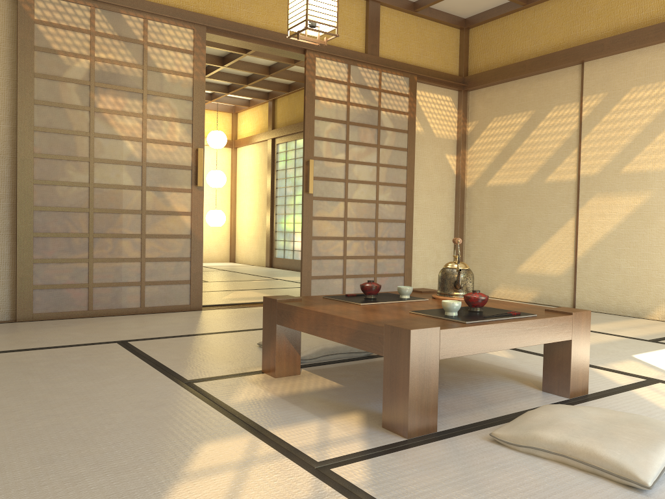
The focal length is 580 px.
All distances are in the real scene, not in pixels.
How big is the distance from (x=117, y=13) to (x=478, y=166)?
3.83m

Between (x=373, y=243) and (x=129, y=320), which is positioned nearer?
(x=129, y=320)

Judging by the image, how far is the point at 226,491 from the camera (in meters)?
1.44

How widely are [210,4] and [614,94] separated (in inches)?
138

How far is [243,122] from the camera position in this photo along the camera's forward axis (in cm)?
1094

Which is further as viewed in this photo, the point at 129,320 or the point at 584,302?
the point at 584,302

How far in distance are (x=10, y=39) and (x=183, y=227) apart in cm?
172

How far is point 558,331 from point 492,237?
12.9 feet

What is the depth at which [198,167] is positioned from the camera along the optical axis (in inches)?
178

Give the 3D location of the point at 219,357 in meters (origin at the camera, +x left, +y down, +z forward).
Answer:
(0.58, 0.55, 2.94)

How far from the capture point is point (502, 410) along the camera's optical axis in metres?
2.15

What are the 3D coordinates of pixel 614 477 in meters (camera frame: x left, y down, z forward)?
(-0.76, 0.61, 1.54)

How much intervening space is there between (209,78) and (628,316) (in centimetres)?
659

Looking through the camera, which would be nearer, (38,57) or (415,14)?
(38,57)

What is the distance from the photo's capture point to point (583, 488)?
1.50m

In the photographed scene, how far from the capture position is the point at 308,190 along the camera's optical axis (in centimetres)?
516

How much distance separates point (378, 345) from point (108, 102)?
10.4 feet

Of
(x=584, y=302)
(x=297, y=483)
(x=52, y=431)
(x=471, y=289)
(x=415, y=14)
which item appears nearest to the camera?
(x=297, y=483)

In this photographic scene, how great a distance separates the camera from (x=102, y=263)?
4.20m

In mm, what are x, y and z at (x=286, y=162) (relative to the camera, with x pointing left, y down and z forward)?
(778, -1453, 9649)

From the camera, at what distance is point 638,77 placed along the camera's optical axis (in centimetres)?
479

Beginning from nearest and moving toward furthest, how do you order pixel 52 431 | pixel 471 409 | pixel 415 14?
pixel 52 431, pixel 471 409, pixel 415 14

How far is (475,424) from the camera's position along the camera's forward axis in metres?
1.99
